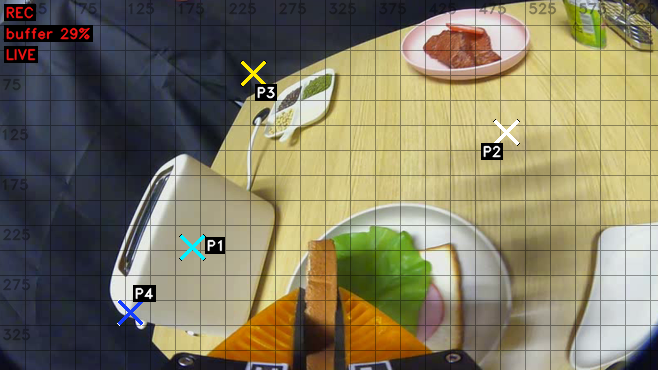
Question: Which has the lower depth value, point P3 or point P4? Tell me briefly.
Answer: Point P4.

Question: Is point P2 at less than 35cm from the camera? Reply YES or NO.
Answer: YES

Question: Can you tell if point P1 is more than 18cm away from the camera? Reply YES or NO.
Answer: YES

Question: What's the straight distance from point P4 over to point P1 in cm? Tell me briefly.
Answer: I get 10.9cm.

